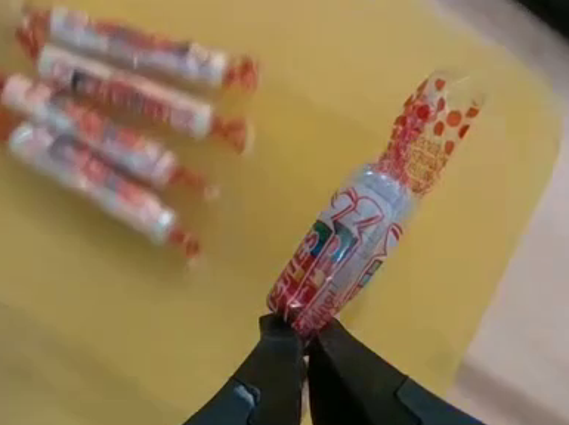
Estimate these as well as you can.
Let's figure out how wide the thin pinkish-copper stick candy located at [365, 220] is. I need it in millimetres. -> Approximately 15 millimetres.
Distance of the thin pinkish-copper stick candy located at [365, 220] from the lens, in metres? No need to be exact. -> Approximately 0.10 metres.
